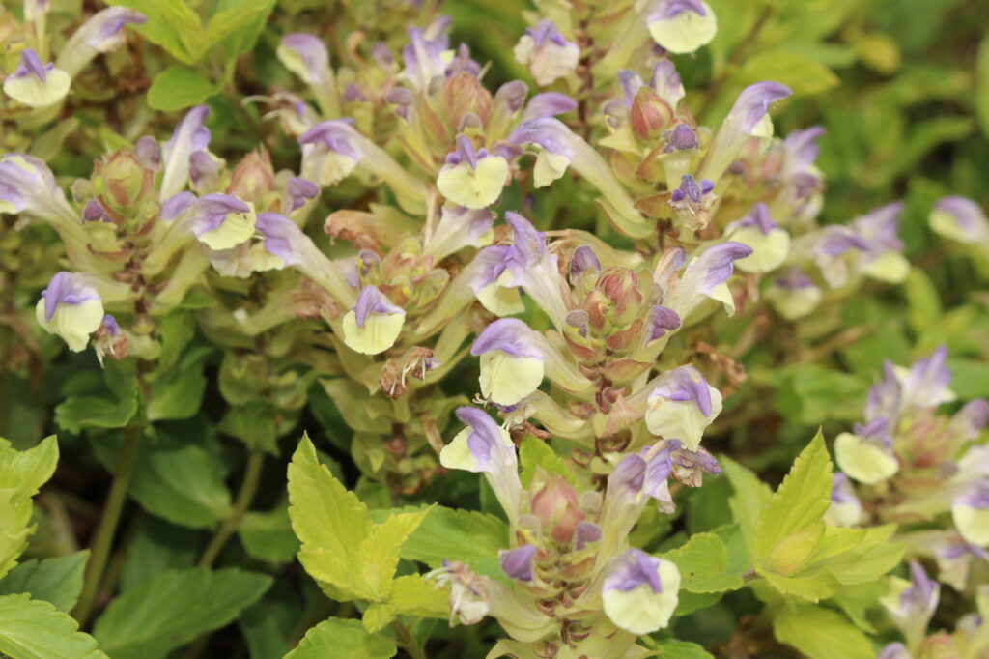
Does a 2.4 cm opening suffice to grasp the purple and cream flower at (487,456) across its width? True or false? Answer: true
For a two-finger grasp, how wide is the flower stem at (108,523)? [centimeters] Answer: 0.4 cm
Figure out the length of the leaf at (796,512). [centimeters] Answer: 2.7 cm
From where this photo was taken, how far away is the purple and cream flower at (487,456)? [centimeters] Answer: 28.9 cm
